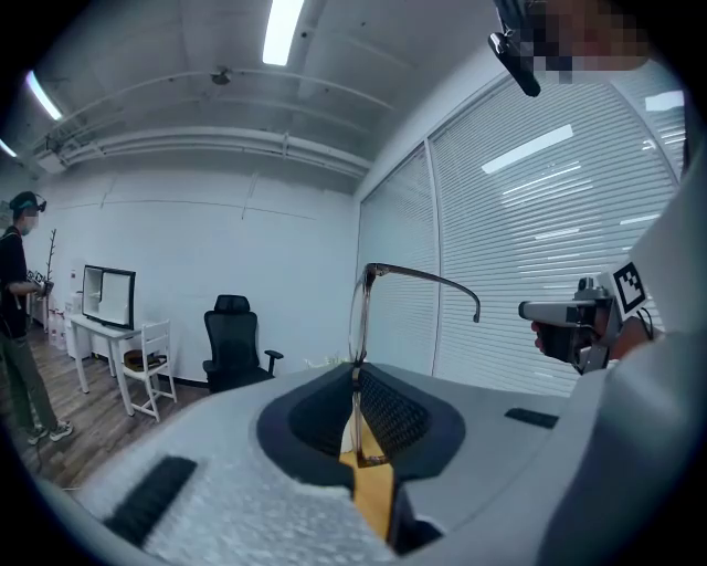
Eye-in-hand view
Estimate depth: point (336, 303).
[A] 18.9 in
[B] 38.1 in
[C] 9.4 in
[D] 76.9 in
[D]
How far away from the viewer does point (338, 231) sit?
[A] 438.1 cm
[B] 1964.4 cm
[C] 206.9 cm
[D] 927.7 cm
[C]
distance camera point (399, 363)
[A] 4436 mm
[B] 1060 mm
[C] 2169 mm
[B]
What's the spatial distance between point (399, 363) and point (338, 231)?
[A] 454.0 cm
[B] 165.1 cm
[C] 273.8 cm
[B]
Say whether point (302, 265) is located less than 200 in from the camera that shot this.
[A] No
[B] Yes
[B]
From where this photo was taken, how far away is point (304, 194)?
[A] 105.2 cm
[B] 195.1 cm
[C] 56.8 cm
[B]
